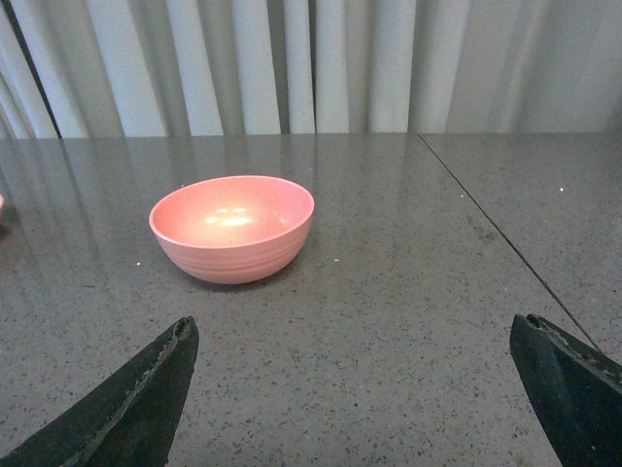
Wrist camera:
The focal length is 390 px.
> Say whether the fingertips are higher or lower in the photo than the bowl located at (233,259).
Lower
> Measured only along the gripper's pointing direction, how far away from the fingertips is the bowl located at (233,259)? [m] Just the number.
0.156
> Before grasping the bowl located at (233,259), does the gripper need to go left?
Yes
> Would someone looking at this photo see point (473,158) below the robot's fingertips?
No
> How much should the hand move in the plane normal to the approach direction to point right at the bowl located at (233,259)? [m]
0.064 left, 0.082 down
